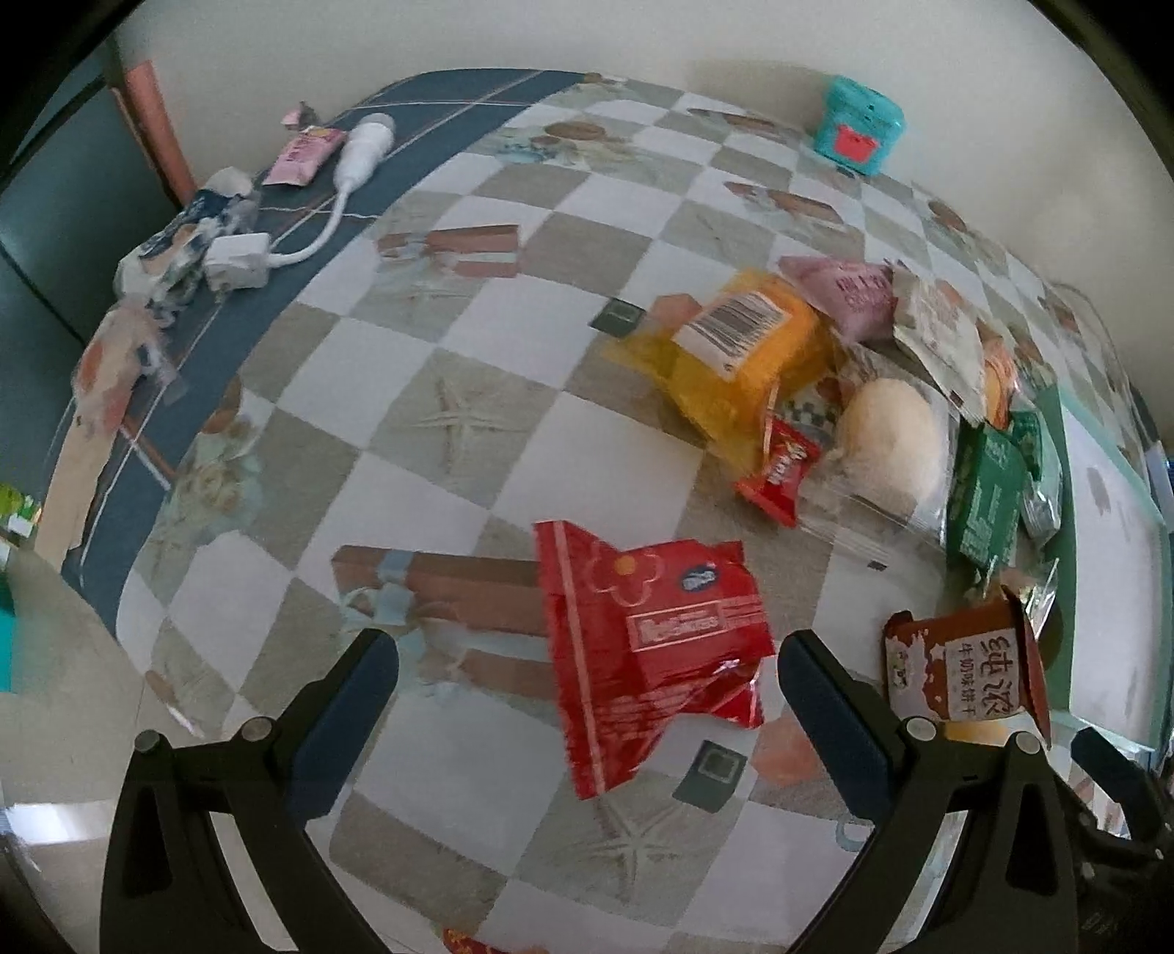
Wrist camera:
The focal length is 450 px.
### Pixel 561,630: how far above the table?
about 4.6 centimeters

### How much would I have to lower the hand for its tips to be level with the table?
about 2.7 centimeters

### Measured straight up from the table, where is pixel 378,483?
about 0.0 centimeters

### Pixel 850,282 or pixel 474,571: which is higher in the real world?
pixel 850,282

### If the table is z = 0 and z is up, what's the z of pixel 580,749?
about 4.5 centimeters

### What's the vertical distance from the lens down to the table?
about 16.2 centimeters

